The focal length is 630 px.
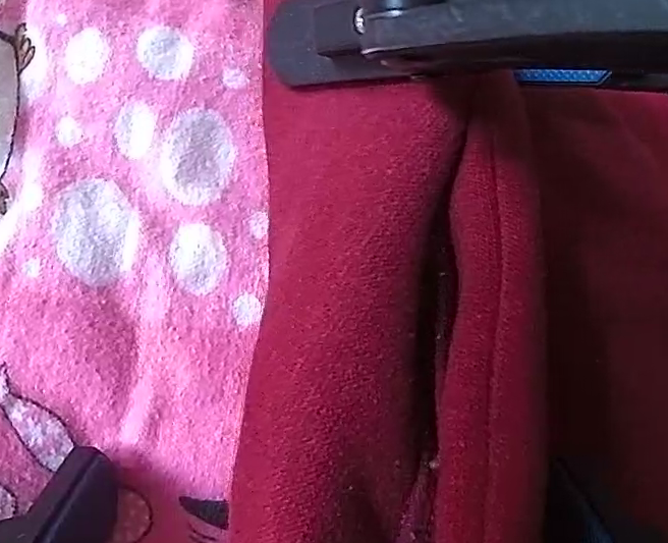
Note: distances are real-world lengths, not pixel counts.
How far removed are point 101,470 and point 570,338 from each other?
0.099 m

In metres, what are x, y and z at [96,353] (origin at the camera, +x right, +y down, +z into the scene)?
(-0.046, 0.015, 0.114)

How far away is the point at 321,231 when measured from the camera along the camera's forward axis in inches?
3.75

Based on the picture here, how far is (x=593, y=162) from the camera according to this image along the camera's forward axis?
15.7 cm

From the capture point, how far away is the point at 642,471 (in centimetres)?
11.9

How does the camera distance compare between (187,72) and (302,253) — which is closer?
(302,253)

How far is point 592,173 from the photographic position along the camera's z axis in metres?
0.155

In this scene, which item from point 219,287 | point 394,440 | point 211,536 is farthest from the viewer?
point 219,287

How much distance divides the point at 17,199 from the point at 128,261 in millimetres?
27

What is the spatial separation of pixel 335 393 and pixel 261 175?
6.7 centimetres

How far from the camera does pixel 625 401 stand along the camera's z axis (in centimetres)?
12.6

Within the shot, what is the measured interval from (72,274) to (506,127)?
0.279 ft

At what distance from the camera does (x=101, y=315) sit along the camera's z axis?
0.117 metres

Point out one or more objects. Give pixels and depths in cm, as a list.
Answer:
- garment (387,354): 8.7 cm

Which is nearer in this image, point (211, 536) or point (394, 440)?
point (394, 440)

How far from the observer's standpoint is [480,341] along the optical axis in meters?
0.085

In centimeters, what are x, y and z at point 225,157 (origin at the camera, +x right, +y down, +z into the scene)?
(-2.4, -2.5, 13.6)

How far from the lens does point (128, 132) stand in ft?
0.423
